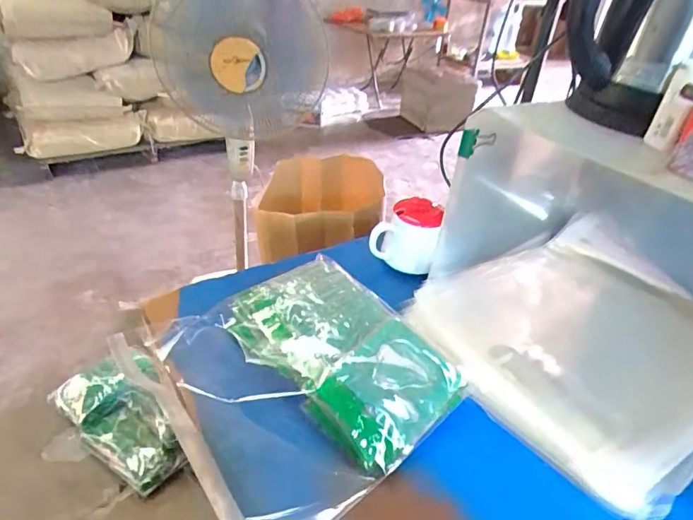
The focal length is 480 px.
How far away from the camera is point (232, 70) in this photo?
47.01 inches

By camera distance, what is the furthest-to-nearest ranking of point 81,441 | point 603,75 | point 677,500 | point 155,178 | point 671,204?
1. point 155,178
2. point 81,441
3. point 671,204
4. point 603,75
5. point 677,500

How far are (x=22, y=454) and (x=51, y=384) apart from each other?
222 mm

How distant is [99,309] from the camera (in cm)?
174.7

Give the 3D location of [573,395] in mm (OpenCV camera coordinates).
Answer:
(349, 208, 741)

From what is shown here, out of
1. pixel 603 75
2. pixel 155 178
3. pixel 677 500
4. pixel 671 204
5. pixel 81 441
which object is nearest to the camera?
pixel 677 500

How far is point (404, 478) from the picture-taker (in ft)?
1.519

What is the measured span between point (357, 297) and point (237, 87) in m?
0.838

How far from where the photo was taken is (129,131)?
7.740 feet

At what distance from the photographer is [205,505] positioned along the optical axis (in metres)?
1.169

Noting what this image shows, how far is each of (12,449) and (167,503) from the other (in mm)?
449

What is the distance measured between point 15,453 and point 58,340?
0.447 m

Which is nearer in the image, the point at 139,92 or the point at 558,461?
the point at 558,461

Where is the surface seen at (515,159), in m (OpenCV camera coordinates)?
(0.233, -0.139, 0.665)

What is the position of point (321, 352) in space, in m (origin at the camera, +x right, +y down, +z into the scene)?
(-0.028, 0.102, 0.530)

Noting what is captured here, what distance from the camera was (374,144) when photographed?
278.4cm

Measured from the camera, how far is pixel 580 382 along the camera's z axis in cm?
74.3

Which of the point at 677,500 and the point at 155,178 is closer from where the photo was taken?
the point at 677,500

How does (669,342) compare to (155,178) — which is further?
(155,178)

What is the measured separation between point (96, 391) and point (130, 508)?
353 mm

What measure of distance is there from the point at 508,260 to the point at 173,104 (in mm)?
2258

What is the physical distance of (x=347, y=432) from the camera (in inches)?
18.64

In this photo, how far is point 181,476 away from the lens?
1.230m
